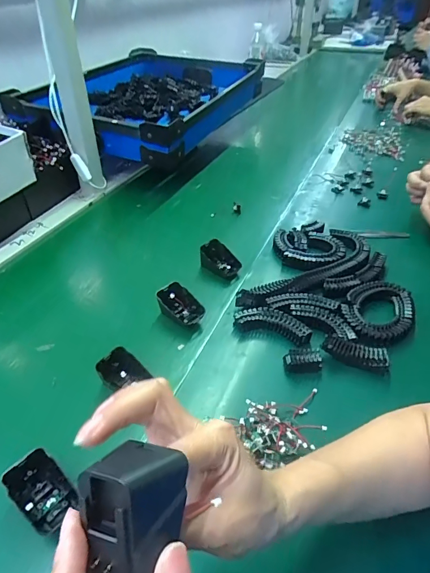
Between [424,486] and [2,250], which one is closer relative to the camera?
[424,486]

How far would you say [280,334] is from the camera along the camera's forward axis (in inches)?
20.88

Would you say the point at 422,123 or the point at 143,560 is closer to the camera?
the point at 143,560

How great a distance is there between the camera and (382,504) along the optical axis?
30.4cm

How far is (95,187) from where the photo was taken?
0.88 metres

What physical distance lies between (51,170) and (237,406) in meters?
0.65

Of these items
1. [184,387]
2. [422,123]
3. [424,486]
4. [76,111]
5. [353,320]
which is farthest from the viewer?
[422,123]

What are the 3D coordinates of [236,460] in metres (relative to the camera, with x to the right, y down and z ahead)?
(0.013, 0.101, 0.224)

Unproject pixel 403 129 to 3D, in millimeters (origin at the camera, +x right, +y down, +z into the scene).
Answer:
(616, -512, 1255)

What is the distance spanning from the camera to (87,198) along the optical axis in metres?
0.88

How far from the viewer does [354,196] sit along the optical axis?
862mm

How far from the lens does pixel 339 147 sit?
1129 millimetres

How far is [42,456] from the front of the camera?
1.203ft

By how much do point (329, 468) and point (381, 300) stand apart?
36.2 cm

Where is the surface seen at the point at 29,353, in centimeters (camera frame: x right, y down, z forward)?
(-29.9, 10.8, 61.8)

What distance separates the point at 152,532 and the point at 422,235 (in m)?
0.72

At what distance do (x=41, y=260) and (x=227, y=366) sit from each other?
455 millimetres

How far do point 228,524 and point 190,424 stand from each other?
0.183ft

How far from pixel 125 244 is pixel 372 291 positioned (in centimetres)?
58.6

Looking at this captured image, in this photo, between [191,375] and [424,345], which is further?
[424,345]

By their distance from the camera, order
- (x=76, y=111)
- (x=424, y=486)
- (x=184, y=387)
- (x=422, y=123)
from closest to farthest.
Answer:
1. (x=424, y=486)
2. (x=184, y=387)
3. (x=76, y=111)
4. (x=422, y=123)

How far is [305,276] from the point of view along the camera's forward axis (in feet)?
1.95

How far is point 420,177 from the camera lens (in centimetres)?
73.3
